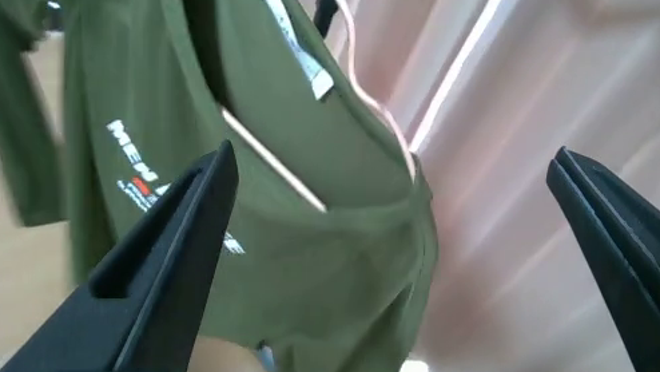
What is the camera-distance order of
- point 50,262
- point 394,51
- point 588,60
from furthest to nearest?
1. point 50,262
2. point 394,51
3. point 588,60

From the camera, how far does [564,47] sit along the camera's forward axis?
554mm

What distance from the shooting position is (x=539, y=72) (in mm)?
593

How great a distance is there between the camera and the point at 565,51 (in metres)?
0.56

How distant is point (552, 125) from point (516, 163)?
91 millimetres

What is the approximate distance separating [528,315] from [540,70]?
475mm

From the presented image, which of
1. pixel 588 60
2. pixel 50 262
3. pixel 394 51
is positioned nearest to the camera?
pixel 588 60

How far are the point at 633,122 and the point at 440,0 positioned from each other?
1.064 feet

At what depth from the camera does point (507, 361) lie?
0.91 meters

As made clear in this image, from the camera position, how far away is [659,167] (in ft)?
1.75

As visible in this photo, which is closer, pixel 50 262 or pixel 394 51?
pixel 394 51

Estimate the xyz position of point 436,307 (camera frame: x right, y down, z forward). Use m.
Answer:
(0.248, 0.281, 0.992)

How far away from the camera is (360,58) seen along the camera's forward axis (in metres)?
0.84

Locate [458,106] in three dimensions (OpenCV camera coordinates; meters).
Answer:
(0.216, -0.132, 0.709)

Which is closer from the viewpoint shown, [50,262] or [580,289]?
[580,289]

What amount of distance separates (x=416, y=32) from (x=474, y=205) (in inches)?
12.69

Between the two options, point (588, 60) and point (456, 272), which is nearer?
point (588, 60)

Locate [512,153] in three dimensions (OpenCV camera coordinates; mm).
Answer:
(295, -52, 679)

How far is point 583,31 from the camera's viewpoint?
0.53m

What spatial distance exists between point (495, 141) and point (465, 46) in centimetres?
16.0

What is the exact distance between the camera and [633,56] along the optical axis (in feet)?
1.65

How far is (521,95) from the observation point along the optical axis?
24.59 inches

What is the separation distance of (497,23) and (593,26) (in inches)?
5.06
